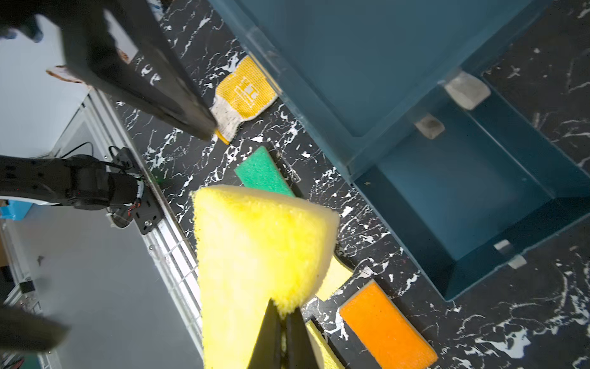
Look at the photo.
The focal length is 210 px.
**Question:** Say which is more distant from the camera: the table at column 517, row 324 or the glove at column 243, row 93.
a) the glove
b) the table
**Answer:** a) the glove

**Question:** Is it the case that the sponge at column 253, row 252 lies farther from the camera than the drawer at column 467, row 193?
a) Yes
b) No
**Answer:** b) No

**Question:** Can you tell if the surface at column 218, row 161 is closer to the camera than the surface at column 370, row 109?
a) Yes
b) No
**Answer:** b) No

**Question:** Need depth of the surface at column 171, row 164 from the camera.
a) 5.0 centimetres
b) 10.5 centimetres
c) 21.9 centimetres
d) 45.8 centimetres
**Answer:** d) 45.8 centimetres

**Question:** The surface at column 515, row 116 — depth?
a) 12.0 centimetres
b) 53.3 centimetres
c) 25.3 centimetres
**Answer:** c) 25.3 centimetres

